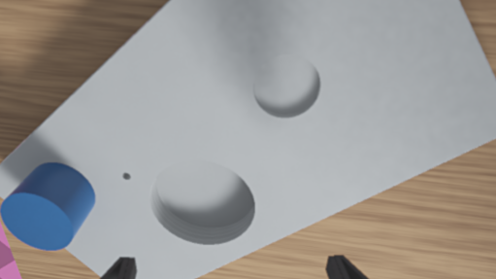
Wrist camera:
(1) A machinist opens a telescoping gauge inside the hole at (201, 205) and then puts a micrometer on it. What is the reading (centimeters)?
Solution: 5 centimeters
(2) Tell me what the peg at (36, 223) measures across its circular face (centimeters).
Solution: 3 centimeters
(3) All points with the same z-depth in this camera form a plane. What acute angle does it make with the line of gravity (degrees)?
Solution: 62 degrees
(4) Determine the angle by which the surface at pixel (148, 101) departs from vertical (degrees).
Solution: 90 degrees
